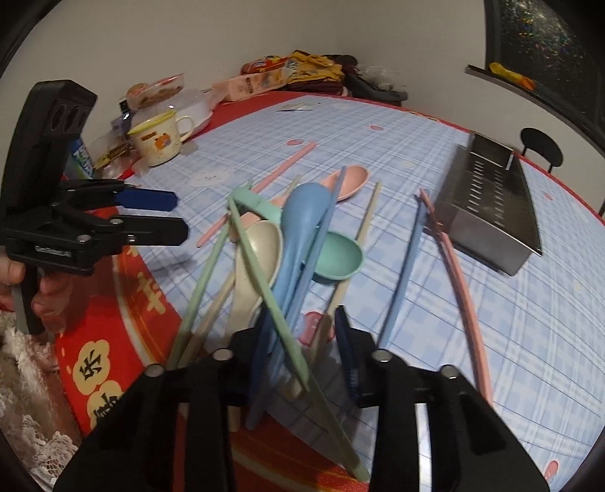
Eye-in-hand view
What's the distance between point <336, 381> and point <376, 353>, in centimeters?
5.6 centimeters
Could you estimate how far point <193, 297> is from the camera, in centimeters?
16.4 centimeters
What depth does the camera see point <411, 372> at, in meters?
0.066 meters
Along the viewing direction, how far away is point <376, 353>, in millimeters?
78 millimeters
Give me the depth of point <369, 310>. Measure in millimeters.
147 millimeters
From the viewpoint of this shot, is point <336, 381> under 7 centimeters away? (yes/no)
no
